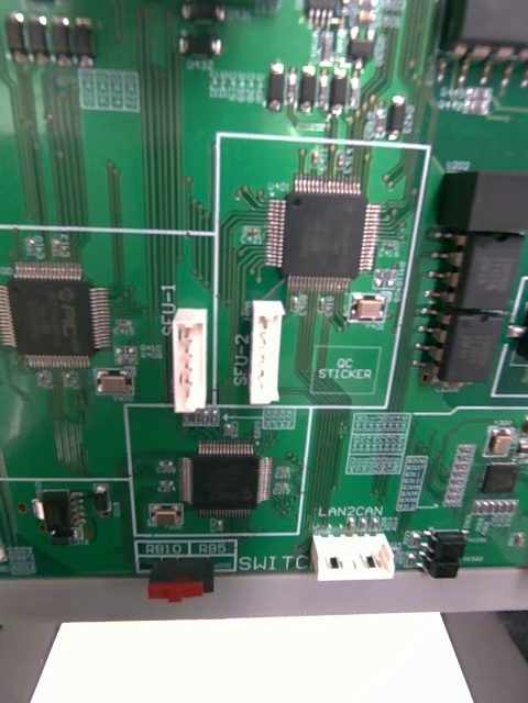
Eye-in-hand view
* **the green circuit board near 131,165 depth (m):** 0.049
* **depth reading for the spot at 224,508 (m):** 0.066
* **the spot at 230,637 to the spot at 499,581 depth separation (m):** 0.191
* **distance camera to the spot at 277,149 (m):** 0.050
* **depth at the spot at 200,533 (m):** 0.069
